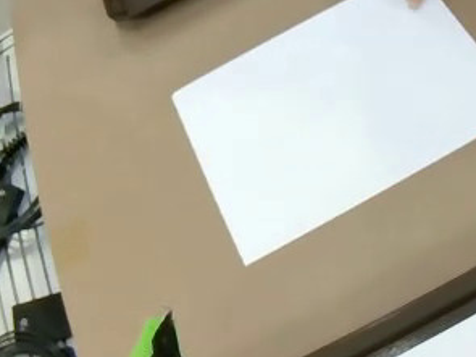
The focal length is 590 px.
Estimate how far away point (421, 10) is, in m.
0.519
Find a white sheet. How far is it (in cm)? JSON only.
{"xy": [373, 89], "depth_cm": 49.9}
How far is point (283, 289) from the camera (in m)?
0.449
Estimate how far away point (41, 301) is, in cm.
55.1
